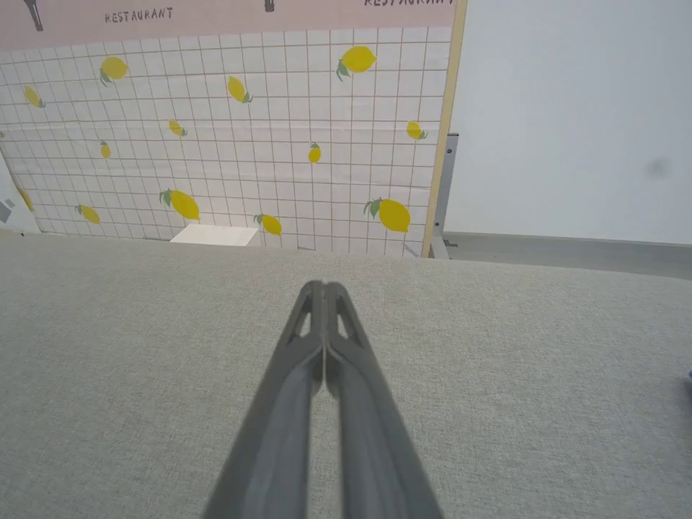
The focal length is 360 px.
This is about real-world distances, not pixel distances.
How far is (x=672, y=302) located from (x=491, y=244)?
2.496 ft

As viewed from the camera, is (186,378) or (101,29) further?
(101,29)

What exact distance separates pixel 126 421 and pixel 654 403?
36.6 cm

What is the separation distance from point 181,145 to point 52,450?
2.711 feet

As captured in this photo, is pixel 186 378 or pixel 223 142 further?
pixel 223 142

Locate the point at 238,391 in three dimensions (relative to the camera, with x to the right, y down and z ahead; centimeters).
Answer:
(-7.8, 9.6, 25.5)

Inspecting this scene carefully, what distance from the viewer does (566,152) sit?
0.97m

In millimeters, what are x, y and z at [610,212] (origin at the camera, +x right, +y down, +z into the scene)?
(726, -130, 1033)

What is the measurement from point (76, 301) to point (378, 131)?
0.68m

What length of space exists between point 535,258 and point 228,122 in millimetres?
956

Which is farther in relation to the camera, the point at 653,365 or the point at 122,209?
the point at 122,209

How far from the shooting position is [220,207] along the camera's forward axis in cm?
96.6

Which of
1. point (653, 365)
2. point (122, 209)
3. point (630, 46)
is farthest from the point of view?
point (122, 209)

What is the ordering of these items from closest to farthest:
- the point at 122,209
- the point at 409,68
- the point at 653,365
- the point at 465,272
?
1. the point at 653,365
2. the point at 465,272
3. the point at 409,68
4. the point at 122,209

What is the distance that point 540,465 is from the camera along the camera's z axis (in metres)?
0.22

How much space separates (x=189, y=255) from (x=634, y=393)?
44.9 centimetres

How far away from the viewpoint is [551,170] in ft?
3.26

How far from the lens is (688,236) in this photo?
1045mm

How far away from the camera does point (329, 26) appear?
2.374 ft

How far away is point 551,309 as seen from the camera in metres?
0.35

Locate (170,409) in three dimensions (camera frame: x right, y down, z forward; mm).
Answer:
(-122, 106, 239)

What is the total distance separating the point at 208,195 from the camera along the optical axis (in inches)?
37.43

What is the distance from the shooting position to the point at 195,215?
988 mm
